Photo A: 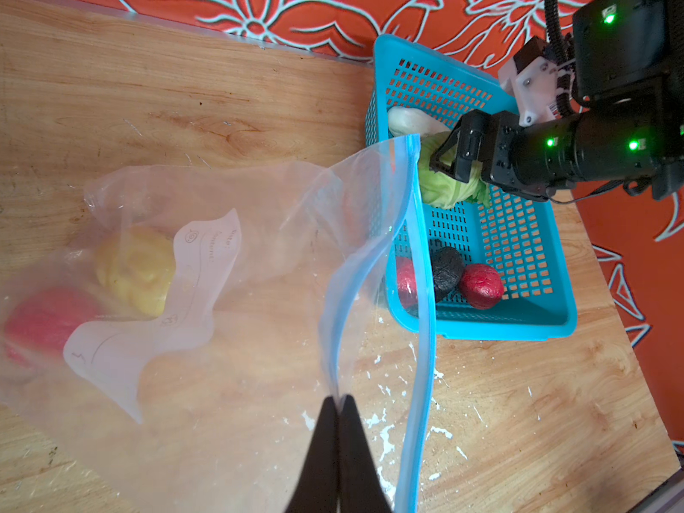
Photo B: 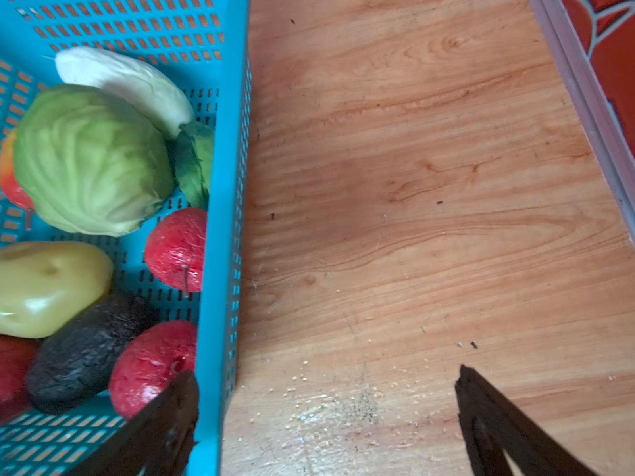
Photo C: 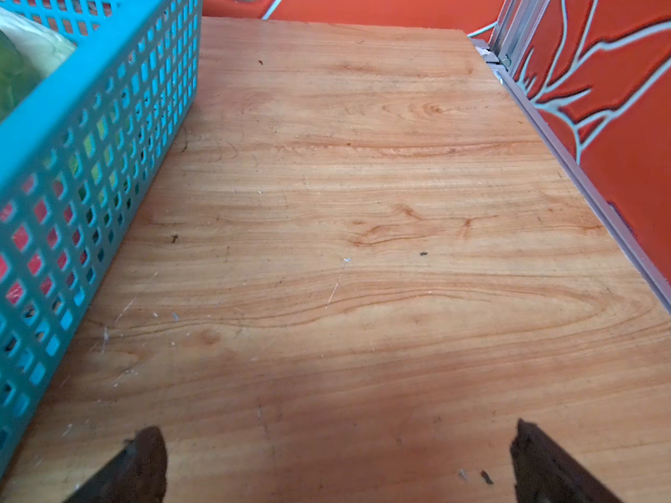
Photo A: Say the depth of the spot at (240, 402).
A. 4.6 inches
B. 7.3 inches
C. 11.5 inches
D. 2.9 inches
C.
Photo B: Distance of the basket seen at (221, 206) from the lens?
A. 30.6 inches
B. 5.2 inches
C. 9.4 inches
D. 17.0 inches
B.
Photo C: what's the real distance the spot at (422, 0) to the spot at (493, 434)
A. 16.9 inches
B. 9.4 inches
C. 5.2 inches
A.
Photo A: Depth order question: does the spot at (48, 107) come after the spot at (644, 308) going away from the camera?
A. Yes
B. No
B.
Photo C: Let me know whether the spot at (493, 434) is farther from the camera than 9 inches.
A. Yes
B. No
B.
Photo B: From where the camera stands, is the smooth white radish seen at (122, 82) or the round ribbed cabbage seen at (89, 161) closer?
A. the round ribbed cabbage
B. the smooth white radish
A.
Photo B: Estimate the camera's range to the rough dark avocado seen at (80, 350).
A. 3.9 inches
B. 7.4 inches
B.
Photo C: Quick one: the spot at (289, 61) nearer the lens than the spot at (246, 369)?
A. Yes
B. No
B.
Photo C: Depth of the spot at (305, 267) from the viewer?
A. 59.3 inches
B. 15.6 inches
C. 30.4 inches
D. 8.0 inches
D.
